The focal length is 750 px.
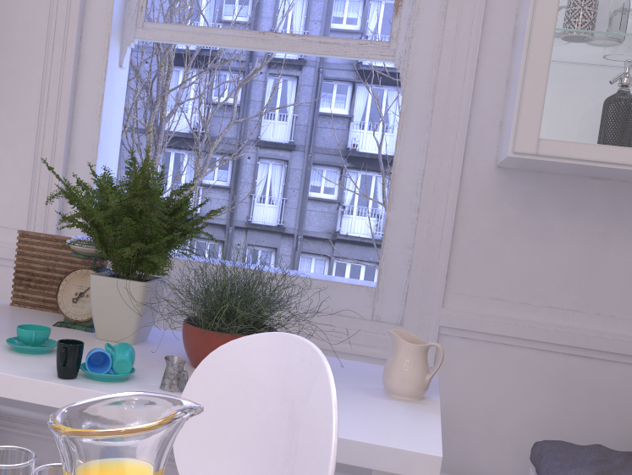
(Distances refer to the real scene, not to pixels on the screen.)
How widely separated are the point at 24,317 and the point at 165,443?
5.83 ft

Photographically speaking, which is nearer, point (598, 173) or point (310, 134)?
point (598, 173)

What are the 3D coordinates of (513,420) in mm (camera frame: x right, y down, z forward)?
(617, 571, 2369)

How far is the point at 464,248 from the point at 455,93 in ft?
1.58

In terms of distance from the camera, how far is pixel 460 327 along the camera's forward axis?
2.36 meters

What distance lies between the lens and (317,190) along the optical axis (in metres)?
5.82

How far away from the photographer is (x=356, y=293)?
247 cm

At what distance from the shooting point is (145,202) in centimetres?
184

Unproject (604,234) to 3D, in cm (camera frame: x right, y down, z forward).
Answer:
(87, -1, 232)

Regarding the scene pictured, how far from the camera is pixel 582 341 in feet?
7.58

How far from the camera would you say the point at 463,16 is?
2354 millimetres

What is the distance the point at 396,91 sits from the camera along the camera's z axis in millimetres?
5709

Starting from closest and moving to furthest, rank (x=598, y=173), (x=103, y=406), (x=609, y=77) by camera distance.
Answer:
(x=103, y=406) → (x=609, y=77) → (x=598, y=173)

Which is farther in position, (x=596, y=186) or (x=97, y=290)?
(x=596, y=186)

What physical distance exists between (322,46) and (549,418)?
1.41m

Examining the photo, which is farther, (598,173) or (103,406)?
(598,173)

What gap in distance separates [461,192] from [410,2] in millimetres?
668

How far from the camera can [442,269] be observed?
2.38 m

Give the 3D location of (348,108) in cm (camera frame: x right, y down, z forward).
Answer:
(24, -98, 577)

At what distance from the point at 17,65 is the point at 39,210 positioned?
20.2 inches

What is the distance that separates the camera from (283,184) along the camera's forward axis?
5.86 m

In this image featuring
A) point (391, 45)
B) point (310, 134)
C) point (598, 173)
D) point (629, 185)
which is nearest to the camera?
point (598, 173)

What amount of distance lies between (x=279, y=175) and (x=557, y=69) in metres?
4.02
